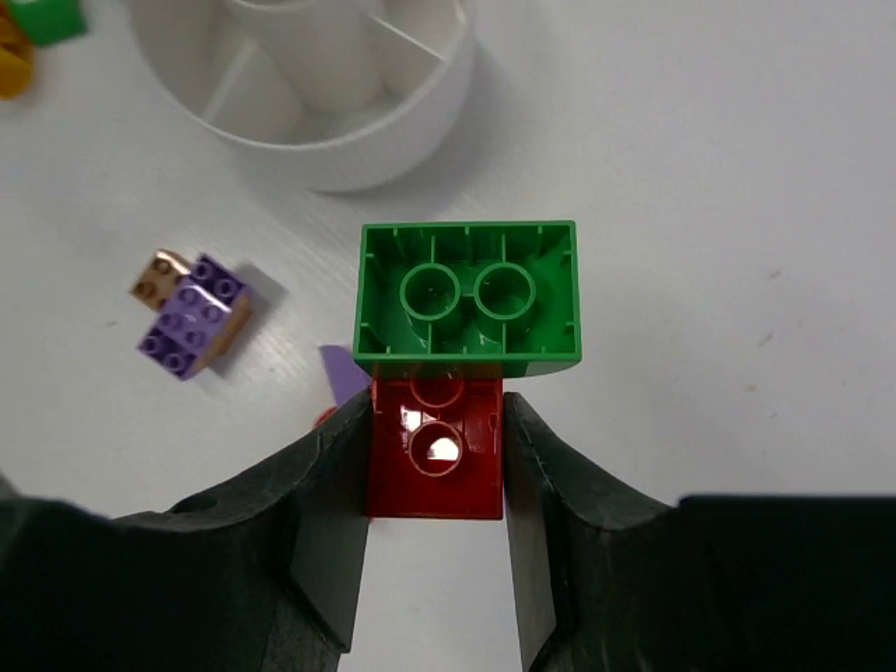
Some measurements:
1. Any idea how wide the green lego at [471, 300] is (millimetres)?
47
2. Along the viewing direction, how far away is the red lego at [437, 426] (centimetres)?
13.0
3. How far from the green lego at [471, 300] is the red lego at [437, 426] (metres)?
0.031
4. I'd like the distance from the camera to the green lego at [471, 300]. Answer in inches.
4.7
